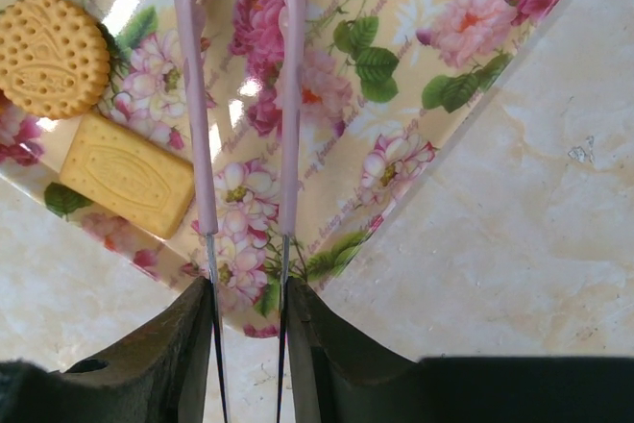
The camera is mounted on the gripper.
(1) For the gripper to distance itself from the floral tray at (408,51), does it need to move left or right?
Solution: left
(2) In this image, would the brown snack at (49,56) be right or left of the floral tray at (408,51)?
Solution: left
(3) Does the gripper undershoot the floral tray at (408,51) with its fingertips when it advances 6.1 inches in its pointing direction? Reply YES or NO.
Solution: NO.
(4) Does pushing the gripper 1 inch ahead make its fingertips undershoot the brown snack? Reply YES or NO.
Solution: YES.
